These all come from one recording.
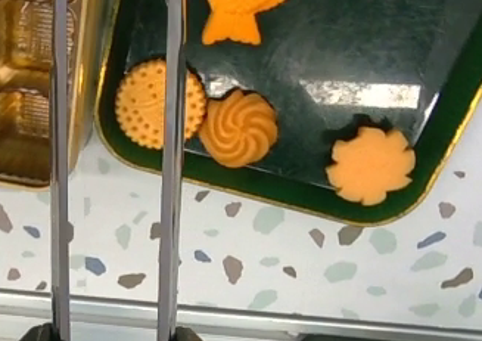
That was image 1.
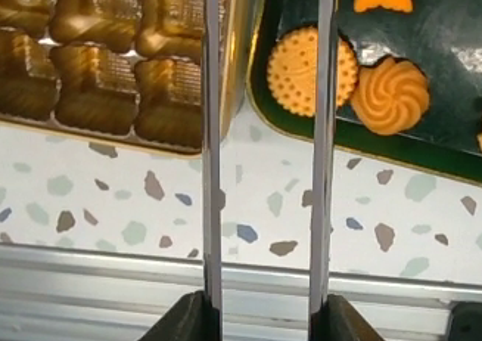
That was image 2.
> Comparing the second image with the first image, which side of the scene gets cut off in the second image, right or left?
right
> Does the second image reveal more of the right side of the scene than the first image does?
no
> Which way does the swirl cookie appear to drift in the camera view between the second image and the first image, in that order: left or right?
left
